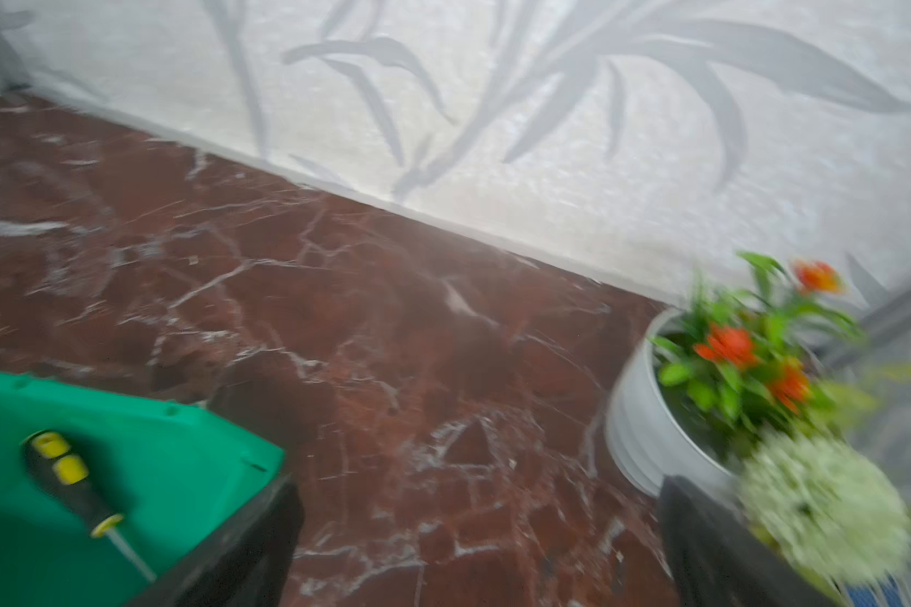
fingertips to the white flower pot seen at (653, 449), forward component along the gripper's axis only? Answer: 12.1cm
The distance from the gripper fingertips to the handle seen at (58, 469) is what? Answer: 31.8cm
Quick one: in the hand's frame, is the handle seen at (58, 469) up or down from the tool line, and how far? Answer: down by 12.5cm
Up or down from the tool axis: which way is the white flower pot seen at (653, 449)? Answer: down
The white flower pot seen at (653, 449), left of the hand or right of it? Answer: right
